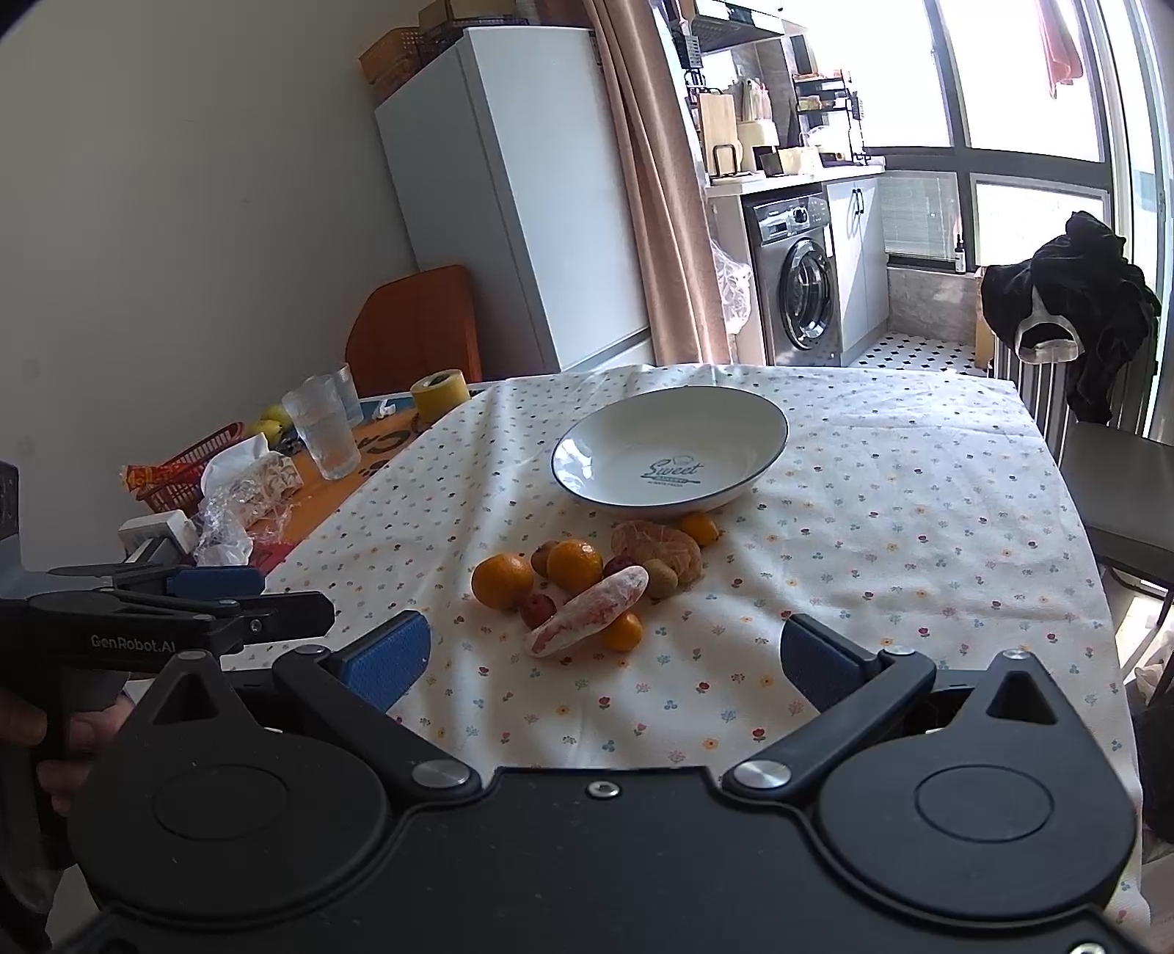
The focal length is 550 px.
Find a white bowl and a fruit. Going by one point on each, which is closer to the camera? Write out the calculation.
White bowl: pixel (658, 455), depth ≈ 51.5 cm
Fruit: pixel (503, 577), depth ≈ 37.0 cm
Comparison: 37.0 < 51.5
Answer: fruit
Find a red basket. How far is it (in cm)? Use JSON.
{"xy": [181, 492], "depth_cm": 65.0}
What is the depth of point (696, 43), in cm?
136.6
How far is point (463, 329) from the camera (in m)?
1.246
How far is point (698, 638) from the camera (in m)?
0.321
